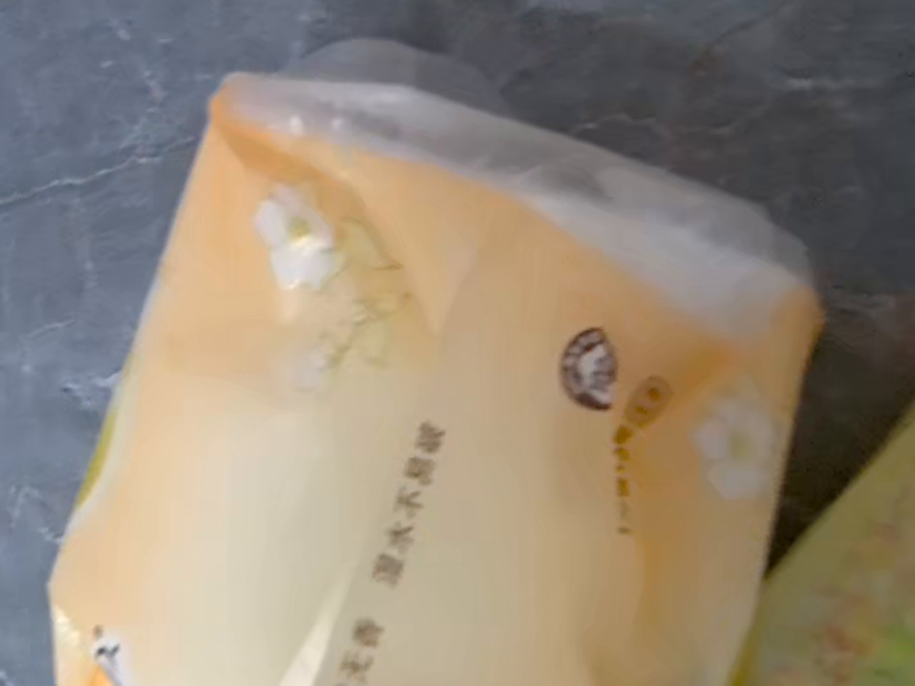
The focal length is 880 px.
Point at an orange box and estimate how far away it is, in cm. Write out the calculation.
Position in the image: (428, 505)
Endpoints: (96, 451), (739, 673)
Size in the image = √((739 − 96)² + (673 − 451)²) = 680 px
Real size ≈ 10.2 cm
Distance = focal length × real size ÷ size in the image = 880 × 10.2 ÷ 680 = 13.2 cm
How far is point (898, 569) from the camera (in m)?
0.111
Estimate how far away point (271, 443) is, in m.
0.129
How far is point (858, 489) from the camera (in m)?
0.116
